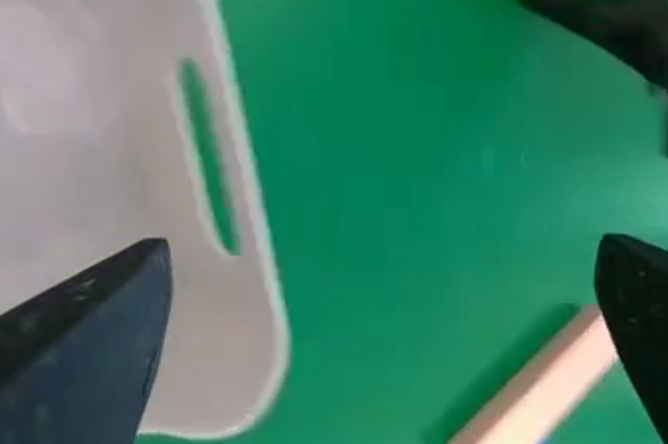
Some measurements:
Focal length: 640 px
### In the robot's wrist image, does the tool tip move up or down to aim at the block seen at (544, 391)?
down

### What is the lateral distance, with direction, from the gripper tips to the block seen at (544, 391)? I need it in inches. Number only. Count left as positive.
-4.1

### Along the approach direction, how far is the block seen at (544, 391) past the fingertips? I need it in inches. Number only.
6.9

